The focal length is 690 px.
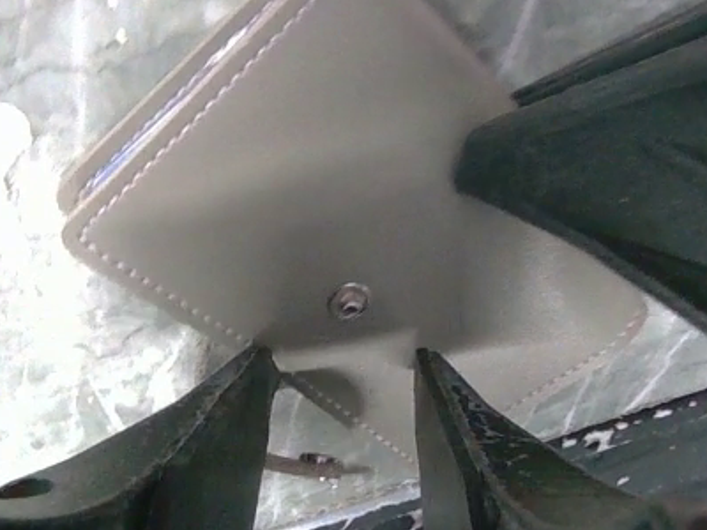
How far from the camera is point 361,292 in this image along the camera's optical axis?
0.144m

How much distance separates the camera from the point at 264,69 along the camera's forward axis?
0.385 ft

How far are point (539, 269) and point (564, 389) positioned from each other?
0.064m

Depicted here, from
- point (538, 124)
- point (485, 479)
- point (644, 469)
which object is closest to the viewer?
point (485, 479)

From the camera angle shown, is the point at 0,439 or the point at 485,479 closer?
the point at 485,479

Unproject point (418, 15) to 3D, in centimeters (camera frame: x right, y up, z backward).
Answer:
(1.1, 4.3, -11.9)

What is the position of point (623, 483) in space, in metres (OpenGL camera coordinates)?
(0.091, -0.074, -0.230)

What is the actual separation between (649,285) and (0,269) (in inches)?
4.86

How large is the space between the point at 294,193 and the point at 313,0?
0.111ft

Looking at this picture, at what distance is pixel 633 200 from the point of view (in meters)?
0.114

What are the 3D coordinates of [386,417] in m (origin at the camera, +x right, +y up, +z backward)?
(0.008, -0.037, -0.166)

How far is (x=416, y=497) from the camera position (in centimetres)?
20.7

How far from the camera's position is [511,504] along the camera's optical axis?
6.9 cm

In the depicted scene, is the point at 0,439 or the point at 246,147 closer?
the point at 246,147

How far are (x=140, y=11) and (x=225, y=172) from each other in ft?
0.101

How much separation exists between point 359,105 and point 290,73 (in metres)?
0.014

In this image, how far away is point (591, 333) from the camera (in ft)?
0.529

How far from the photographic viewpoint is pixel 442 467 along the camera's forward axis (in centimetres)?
10.4

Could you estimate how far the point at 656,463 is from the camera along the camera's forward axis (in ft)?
0.748

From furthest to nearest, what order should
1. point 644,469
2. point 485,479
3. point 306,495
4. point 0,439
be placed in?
point 644,469 → point 306,495 → point 0,439 → point 485,479

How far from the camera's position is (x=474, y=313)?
0.501 ft

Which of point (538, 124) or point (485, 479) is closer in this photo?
point (485, 479)
